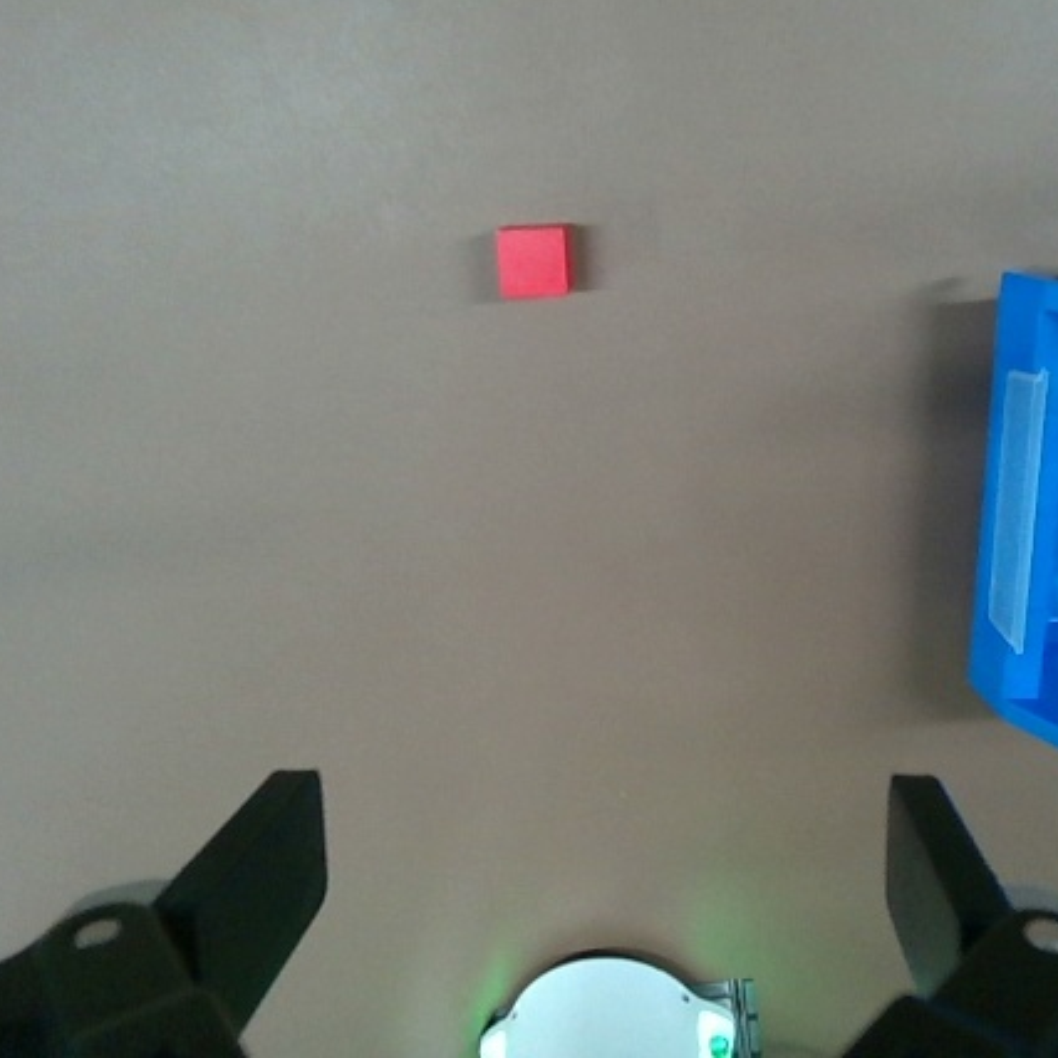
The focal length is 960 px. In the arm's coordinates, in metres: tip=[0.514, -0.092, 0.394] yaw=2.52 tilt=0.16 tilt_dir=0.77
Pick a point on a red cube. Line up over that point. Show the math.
Red cube: pixel (538, 251)
Where the gripper would land: (665, 410)
Error right in the picture ≈ -0.063 m
Error up in the picture ≈ 0.091 m
Picture right, in the arm's axes = (cos(yaw), sin(yaw)) = (cos(2.52), sin(2.52)) = (-0.813, 0.582)
Picture up, in the arm's axes = (-sin(yaw), cos(yaw)) = (-0.582, -0.813)
Move = error right * picture right + error up * picture up = -0.063 * (-0.813, 0.582) + 0.091 * (-0.582, -0.813) = (-0.002, -0.111) m
New position = tip + move = (0.514, -0.092) + (-0.002, -0.111) = (0.512, -0.203) m
Distance to move = sqrt((-0.002)^2 + (-0.111)^2) = 0.111 m
Lined up already (within 0.02 m)? 0.111 >= 0.02, so no
